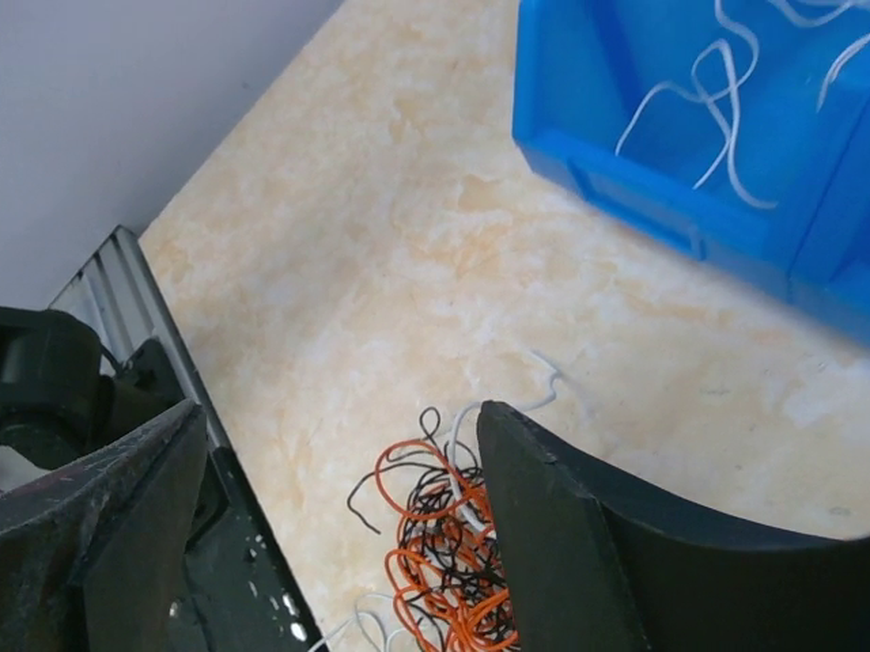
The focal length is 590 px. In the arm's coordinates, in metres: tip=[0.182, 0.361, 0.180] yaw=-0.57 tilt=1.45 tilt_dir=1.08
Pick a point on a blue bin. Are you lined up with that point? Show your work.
Blue bin: at (602, 48)
Going straight down, the gripper lands at: (555, 540)
Offset right in the picture ≈ 0.087 m
Offset up in the picture ≈ 0.217 m
Picture right, in the arm's axes = (cos(yaw), sin(yaw)) = (cos(-0.57), sin(-0.57)) = (0.842, -0.540)
Picture up, in the arm's axes = (-sin(yaw), cos(yaw)) = (0.540, 0.842)
Move = offset right × picture right + offset up × picture up = 0.087 × (0.842, -0.540) + 0.217 × (0.540, 0.842) = (0.190, 0.136) m
New position = tip + move = (0.182, 0.361) + (0.190, 0.136) = (0.372, 0.497) m
Distance to move = √(0.190² + 0.136²) = 0.234 m
Lined up (within 0.02 m)? 0.234 ≥ 0.02, so no
